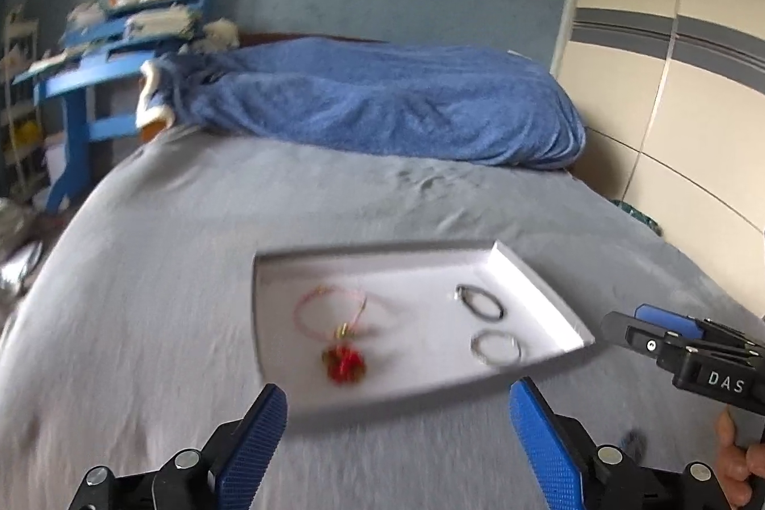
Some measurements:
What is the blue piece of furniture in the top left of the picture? A plastic chair
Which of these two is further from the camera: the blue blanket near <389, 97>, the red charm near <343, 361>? The blue blanket.
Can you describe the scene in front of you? I'm looking at a bed with a grey sheet, where a shallow white box holds a few pieces of ring-shaped jewellery, one with a red ornament. A blue cover lies across the far end of the bed, and there are cream panels with grey bands to the right. A hand holding a black and blue gripper is visible at the right edge.
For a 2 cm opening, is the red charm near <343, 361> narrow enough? Nope.
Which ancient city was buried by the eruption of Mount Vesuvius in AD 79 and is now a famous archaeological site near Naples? Pompeii was buried by that eruption.
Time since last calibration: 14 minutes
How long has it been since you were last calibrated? 14 minutes
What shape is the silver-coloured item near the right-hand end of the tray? It is a round ring, open in the middle.
